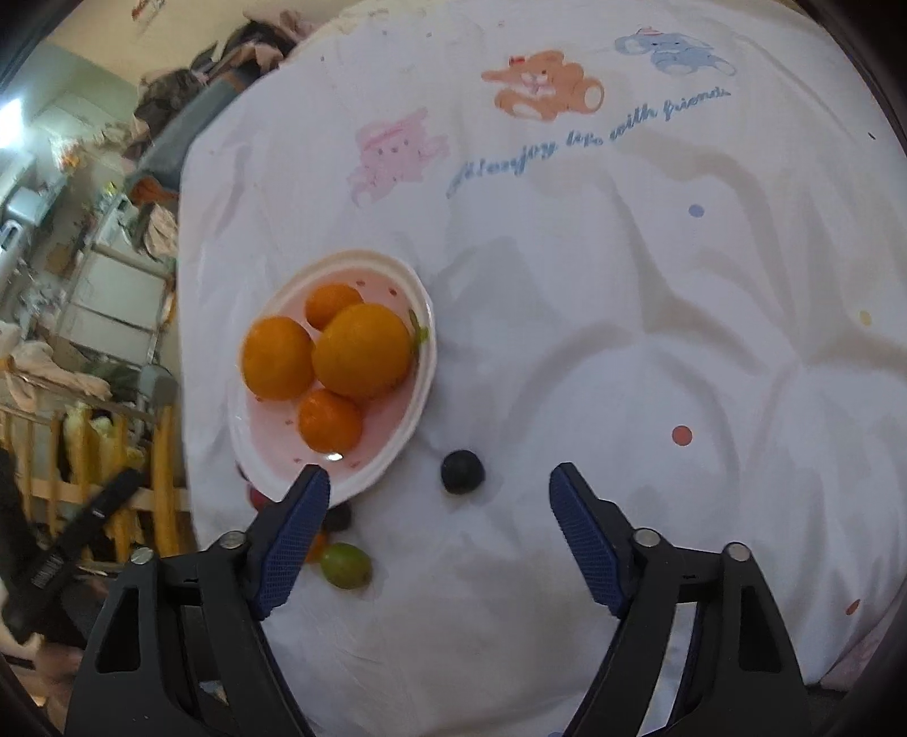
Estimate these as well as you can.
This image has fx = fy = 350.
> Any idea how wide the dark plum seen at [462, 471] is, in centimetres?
2.4 centimetres
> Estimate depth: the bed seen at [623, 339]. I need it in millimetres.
164 millimetres
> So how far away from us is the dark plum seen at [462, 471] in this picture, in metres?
0.179 metres
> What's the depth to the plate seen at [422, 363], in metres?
0.204 metres
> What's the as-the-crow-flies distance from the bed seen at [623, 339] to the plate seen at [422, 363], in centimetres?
11.4 centimetres
